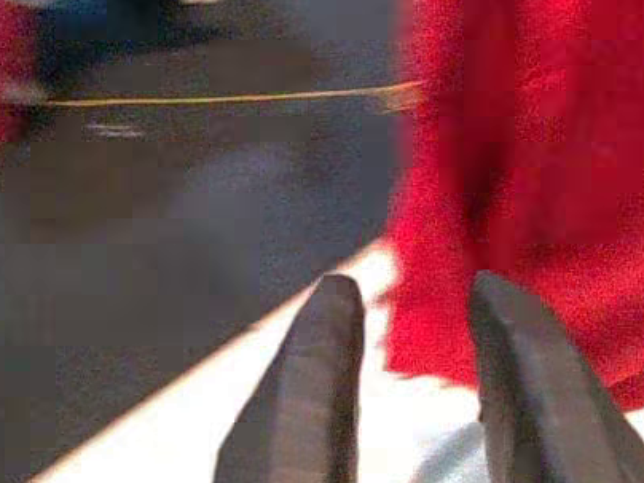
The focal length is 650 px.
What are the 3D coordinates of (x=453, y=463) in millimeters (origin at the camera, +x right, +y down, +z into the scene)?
(161, 270, 793)

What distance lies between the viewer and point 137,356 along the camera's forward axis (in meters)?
0.957

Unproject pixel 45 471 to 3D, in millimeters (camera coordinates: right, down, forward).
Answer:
(-365, 304, 899)

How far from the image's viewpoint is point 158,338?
3.167ft

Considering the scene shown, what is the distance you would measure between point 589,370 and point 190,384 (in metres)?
0.891

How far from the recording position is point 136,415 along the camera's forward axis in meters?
0.912

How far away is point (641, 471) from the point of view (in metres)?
0.062

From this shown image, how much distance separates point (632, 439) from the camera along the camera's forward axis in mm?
66

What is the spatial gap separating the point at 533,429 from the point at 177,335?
3.044ft

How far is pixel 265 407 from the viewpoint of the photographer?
7.1cm

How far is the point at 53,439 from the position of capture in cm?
91.9

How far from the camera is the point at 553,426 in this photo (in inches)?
2.60

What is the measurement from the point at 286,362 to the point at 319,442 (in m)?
0.012

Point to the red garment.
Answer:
[617, 123]
